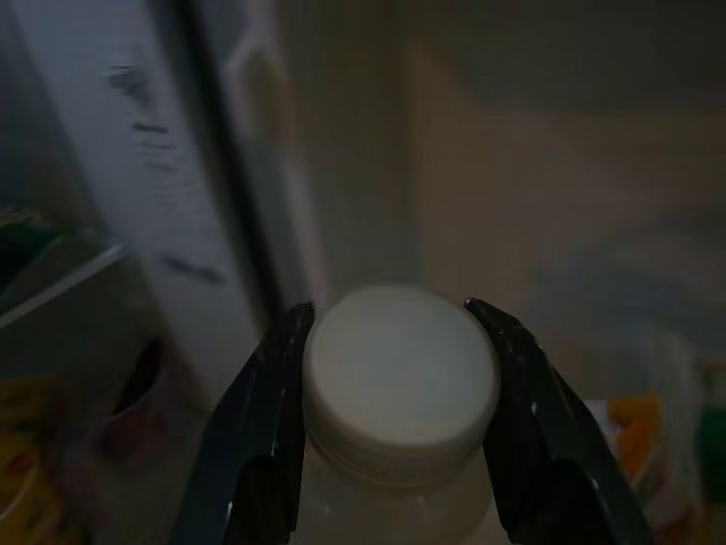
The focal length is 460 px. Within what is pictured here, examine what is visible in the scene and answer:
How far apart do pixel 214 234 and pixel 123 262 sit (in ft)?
0.31

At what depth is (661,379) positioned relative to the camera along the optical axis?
0.15 meters

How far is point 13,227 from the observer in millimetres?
316

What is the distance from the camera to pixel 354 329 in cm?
8.4

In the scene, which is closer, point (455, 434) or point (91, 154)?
point (455, 434)

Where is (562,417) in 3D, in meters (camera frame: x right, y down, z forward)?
(0.029, 0.022, 0.069)

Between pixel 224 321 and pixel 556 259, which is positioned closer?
pixel 556 259

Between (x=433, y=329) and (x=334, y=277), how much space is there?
154 millimetres

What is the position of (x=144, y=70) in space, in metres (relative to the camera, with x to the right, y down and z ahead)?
(-0.116, -0.104, 0.240)

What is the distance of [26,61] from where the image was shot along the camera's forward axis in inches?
10.91

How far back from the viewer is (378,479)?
75 millimetres

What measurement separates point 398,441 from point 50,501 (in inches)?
13.96

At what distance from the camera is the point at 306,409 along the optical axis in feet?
0.26

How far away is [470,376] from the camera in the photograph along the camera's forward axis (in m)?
0.08

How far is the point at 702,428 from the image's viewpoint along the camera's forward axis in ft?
0.45

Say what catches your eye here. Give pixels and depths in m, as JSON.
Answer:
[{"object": "upright white-capped bottle", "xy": [401, 368], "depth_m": 0.078}]

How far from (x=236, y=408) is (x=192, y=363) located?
1.175ft

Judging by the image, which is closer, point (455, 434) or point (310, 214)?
point (455, 434)
